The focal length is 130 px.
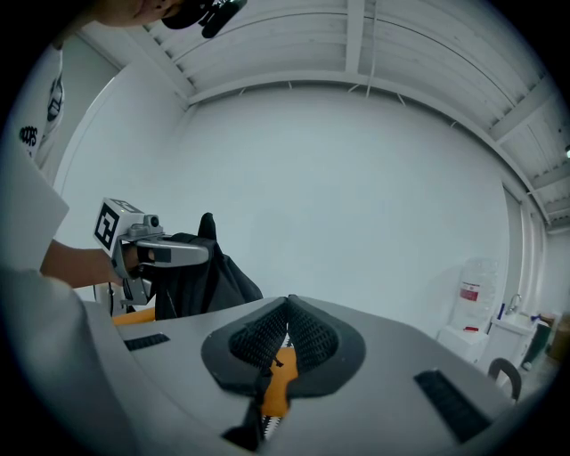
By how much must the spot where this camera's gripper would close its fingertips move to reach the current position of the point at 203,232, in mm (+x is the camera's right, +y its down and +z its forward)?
(-151, -45, 128)

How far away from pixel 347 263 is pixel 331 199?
424mm

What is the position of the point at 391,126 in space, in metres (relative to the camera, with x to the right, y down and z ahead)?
(0.950, -0.928, 0.852)

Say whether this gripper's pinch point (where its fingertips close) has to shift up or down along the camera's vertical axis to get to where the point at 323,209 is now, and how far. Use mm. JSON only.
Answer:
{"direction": "up", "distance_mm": 177}

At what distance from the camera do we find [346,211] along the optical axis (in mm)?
825

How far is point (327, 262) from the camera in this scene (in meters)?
0.798

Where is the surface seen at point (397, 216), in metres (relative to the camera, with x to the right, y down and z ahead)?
(0.750, -0.080, 0.755)

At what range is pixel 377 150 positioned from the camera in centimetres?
84.7

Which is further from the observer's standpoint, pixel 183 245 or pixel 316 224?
pixel 316 224

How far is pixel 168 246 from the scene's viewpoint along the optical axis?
0.150m

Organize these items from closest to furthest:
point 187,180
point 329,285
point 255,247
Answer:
point 329,285
point 255,247
point 187,180

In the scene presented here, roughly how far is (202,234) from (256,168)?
35.73 inches

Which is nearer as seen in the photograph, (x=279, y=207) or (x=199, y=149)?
(x=279, y=207)

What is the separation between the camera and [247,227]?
0.930m

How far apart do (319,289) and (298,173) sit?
0.795 meters

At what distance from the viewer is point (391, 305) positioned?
0.672 metres

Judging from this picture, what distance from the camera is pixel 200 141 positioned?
1.218 m

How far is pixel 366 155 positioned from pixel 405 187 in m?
0.376

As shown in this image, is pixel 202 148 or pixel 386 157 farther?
pixel 202 148

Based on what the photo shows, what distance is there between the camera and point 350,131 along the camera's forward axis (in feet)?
2.986

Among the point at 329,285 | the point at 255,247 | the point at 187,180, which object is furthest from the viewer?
the point at 187,180

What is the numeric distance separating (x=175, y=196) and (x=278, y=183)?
1105mm

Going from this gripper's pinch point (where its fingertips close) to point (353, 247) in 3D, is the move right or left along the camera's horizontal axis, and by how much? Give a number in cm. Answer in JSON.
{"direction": "right", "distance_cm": 42.3}

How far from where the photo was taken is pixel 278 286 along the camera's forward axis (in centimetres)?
82.7

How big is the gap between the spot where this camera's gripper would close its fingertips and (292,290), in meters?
0.779

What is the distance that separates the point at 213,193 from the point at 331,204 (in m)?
0.943

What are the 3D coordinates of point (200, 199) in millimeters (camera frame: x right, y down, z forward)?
(-748, -254, 1056)
